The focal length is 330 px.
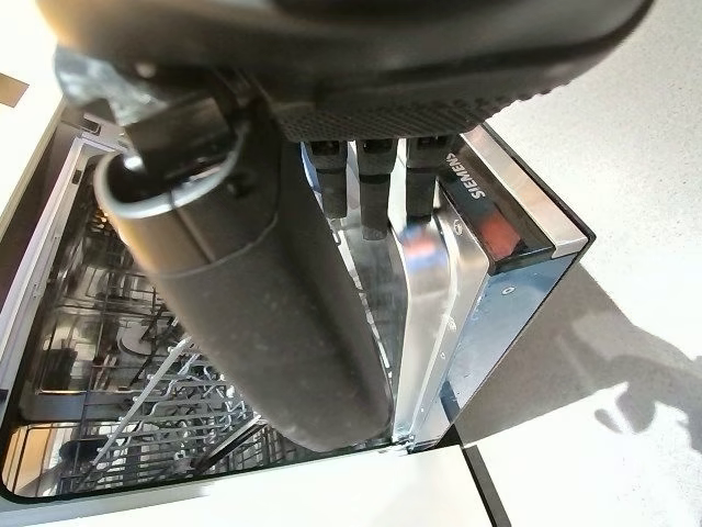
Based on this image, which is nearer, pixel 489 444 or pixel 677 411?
pixel 677 411

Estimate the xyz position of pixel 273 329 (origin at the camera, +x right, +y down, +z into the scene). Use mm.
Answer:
(-15, 10, 64)

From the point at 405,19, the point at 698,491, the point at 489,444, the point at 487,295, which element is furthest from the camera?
the point at 489,444

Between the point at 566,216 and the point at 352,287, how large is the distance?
19.1 cm

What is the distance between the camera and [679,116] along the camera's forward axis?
0.61 metres

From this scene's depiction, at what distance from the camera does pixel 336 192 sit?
0.15 m

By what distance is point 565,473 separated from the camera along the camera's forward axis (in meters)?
0.62

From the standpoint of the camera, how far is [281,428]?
0.280ft

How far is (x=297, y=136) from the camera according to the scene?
0.227 ft

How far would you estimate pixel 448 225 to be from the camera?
0.21m

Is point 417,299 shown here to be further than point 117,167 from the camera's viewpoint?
Yes

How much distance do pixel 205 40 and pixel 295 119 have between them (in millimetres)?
22

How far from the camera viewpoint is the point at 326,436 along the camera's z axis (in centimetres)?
8.8

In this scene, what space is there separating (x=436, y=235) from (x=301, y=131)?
158mm

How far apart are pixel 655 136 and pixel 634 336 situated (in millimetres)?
380

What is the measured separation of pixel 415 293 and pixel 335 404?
0.15 metres

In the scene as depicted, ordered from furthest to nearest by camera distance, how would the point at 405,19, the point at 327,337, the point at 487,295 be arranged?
the point at 487,295 > the point at 327,337 > the point at 405,19

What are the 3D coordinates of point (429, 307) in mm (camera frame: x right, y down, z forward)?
(55, 23, 233)

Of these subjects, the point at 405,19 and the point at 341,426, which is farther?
the point at 341,426

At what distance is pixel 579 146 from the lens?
733mm

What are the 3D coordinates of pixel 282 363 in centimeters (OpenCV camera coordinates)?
(-1.4, 1.8, 7.0)

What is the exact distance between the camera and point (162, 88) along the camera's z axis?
4.6 centimetres

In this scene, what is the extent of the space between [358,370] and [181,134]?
0.194ft
